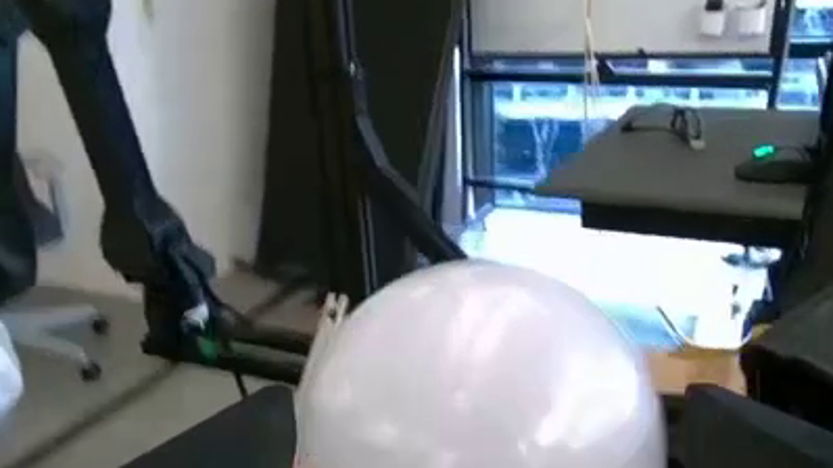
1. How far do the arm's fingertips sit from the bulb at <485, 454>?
0.6 in
